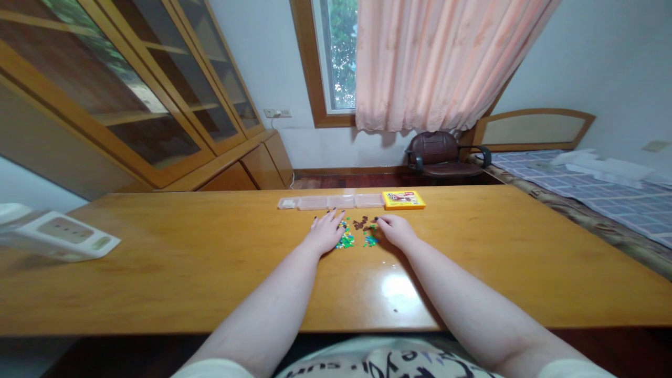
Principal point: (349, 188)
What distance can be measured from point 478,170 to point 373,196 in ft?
4.37

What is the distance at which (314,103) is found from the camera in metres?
1.43

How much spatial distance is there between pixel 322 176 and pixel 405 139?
1063mm

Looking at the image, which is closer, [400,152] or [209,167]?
[209,167]

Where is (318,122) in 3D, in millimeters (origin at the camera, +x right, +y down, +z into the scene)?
(-288, -830, 1549)

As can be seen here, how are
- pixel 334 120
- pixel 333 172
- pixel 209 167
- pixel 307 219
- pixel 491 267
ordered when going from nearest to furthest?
pixel 491 267
pixel 307 219
pixel 209 167
pixel 334 120
pixel 333 172

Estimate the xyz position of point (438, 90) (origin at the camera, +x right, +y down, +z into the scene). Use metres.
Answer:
(0.696, -1.020, 1.276)

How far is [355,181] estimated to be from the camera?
1.90 meters

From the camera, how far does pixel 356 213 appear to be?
1.723 ft

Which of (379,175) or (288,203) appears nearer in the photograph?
(288,203)

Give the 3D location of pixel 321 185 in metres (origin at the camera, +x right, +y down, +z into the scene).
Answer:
(-0.322, -0.057, 1.883)

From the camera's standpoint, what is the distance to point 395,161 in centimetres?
185.7

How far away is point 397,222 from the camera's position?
393 mm

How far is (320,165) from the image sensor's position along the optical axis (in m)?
2.00

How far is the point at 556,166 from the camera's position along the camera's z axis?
1.28 m

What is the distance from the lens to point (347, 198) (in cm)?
57.4

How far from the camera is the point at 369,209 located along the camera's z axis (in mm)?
544

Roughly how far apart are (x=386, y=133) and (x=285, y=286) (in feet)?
5.68

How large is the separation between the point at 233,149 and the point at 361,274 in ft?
4.07

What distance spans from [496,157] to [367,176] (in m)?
1.23

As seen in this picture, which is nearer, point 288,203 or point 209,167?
point 288,203

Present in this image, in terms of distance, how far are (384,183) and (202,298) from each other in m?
1.66

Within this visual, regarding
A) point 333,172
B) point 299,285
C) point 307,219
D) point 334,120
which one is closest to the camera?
point 299,285
